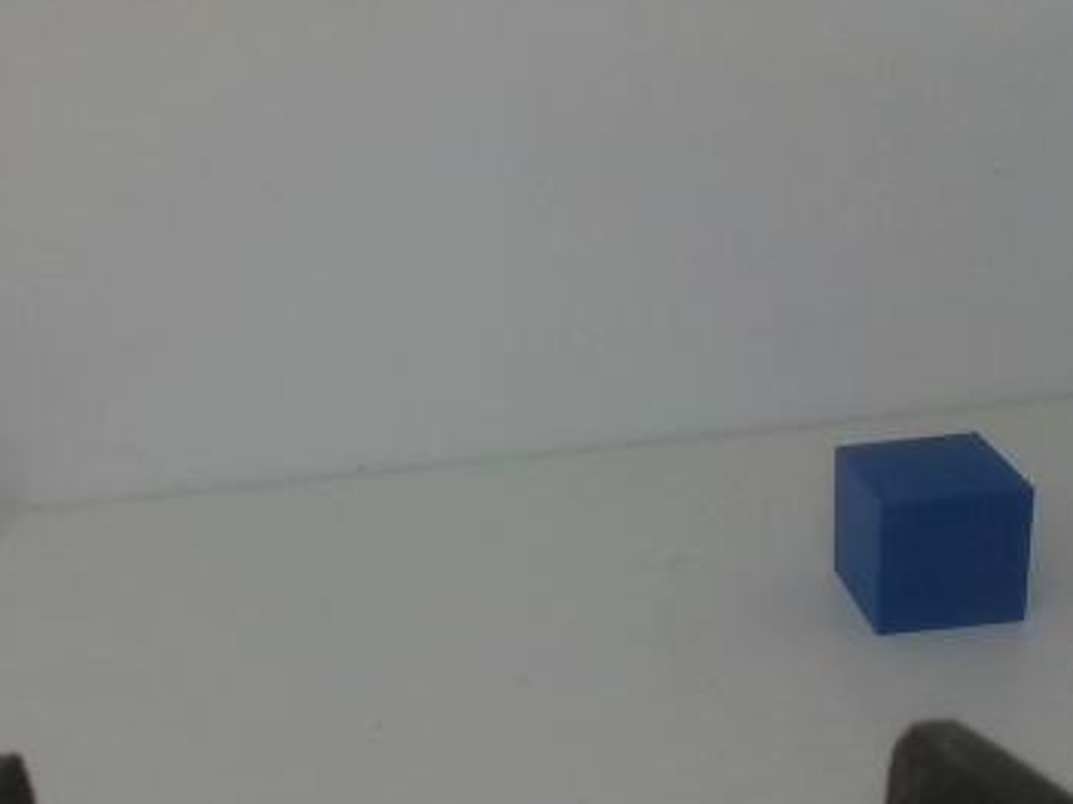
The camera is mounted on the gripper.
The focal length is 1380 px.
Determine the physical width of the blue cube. 0.064 metres
